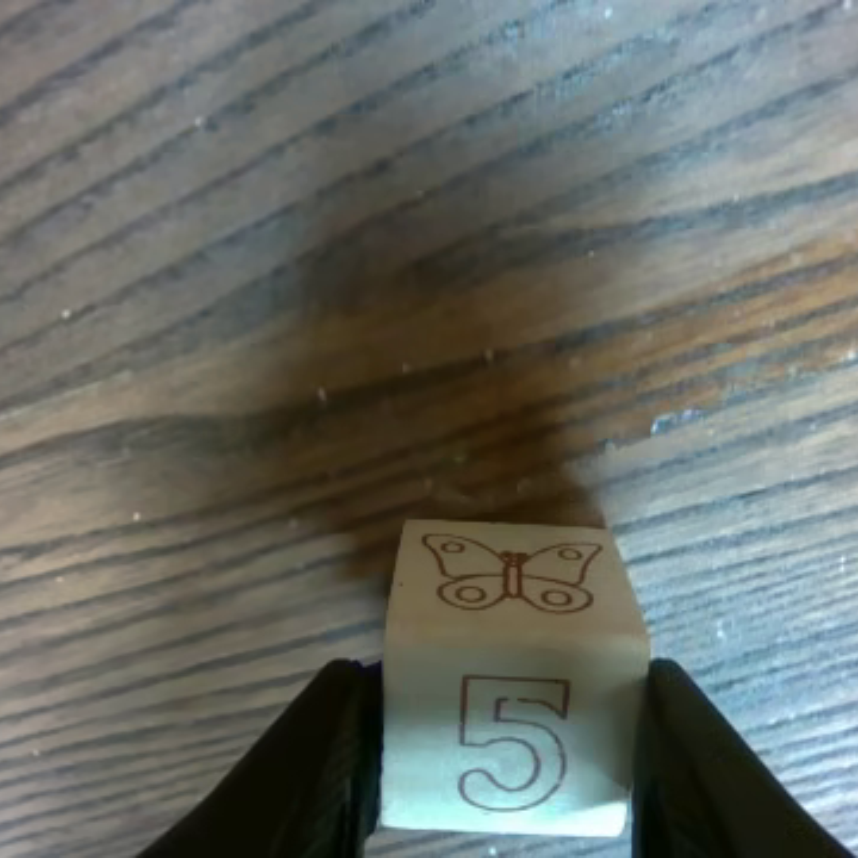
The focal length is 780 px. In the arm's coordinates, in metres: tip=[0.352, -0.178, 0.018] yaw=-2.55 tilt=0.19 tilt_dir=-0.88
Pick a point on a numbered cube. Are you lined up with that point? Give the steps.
Numbered cube: pixel (518, 635)
Going straight down, the gripper lands at: (474, 704)
Offset right in the image: about 0.005 m
Offset up in the image: about 0.011 m
Image right, in the arm's axes = (cos(yaw), sin(yaw)) = (cos(-2.55), sin(-2.55)) = (-0.830, -0.558)
Image up, in the arm's axes = (-sin(yaw), cos(yaw)) = (0.558, -0.830)
Move = offset right * image right + offset up * image up = 0.005 * (-0.830, -0.558) + 0.011 * (0.558, -0.830) = (0.002, -0.012) m
Goal = tip + move = (0.352, -0.178) + (0.002, -0.012) = (0.354, -0.190) m
Distance to move = sqrt(0.002^2 + (-0.012)^2) = 0.012 m
Lined up (within 0.02 m)? 0.012 < 0.02, so yes
